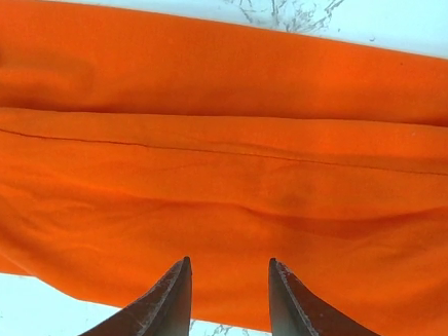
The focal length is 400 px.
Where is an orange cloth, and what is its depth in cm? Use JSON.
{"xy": [399, 177], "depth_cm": 20.6}
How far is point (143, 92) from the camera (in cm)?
23.7
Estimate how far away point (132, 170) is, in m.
0.222
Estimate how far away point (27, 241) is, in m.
0.242
